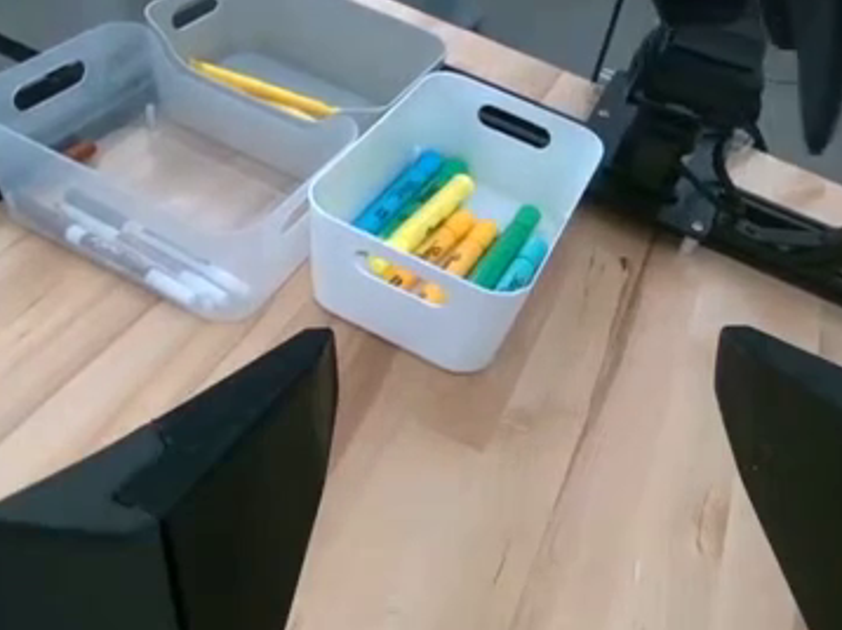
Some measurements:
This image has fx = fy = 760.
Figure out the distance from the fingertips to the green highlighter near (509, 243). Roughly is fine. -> 42 cm
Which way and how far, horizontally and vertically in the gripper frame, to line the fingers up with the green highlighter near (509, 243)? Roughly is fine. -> right by 2 cm; down by 13 cm
